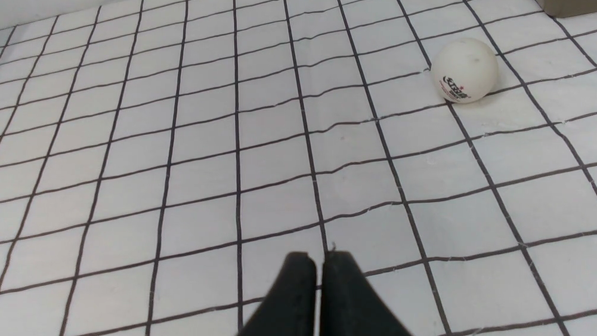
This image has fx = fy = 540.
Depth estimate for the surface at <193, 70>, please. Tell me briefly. The surface at <193, 70> sits 43.1 cm from the camera.
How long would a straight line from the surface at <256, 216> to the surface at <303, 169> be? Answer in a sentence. In the real scene, the surface at <256, 216> and the surface at <303, 169> are separated by 4.3 cm, point to point.
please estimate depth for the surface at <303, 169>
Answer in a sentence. The surface at <303, 169> lies at roughly 32.6 cm from the camera.
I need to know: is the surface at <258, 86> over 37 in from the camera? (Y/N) N.
